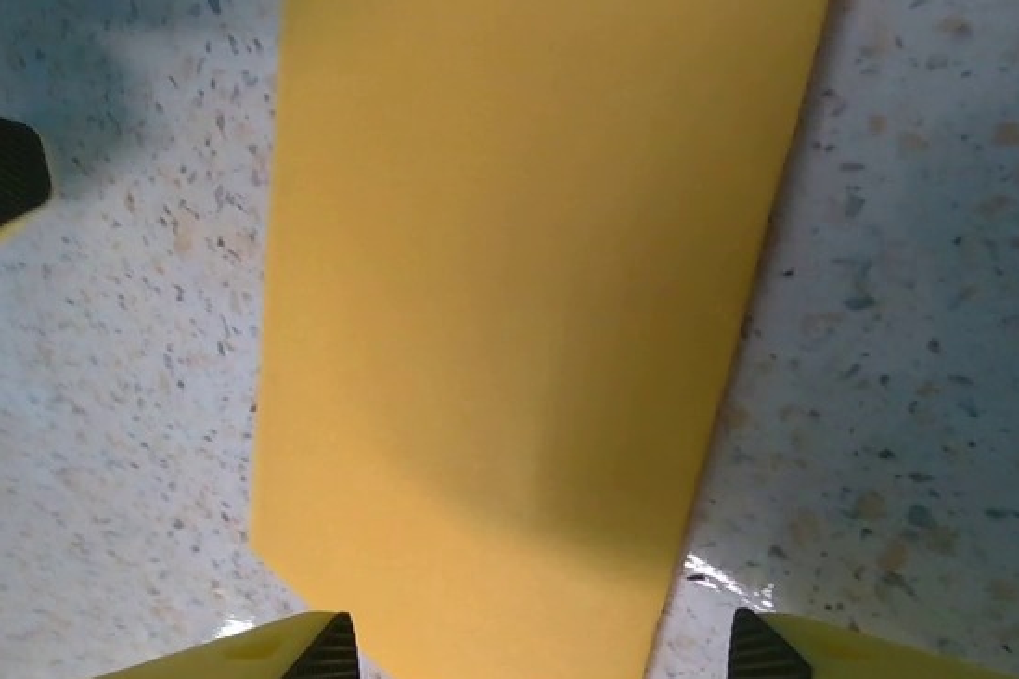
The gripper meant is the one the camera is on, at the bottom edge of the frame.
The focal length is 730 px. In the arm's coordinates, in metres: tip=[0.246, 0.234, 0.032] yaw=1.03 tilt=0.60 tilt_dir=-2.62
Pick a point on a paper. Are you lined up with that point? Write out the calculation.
Paper: at (537, 121)
Going straight down, the gripper lands at: (625, 573)
Offset right in the picture ≈ -0.013 m
Offset up in the picture ≈ 0.069 m
Picture right, in the arm's axes = (cos(yaw), sin(yaw)) = (cos(1.03), sin(1.03)) = (0.515, 0.857)
Picture up, in the arm's axes = (-sin(yaw), cos(yaw)) = (-0.857, 0.515)
Move = offset right × picture right + offset up × picture up = -0.013 × (0.515, 0.857) + 0.069 × (-0.857, 0.515) = (-0.066, 0.024) m
New position = tip + move = (0.246, 0.234) + (-0.066, 0.024) = (0.180, 0.258) m
Length of the move = √((-0.066)² + 0.024²) = 0.070 m
Lined up (within 0.02 m)? 0.070 ≥ 0.02, so no
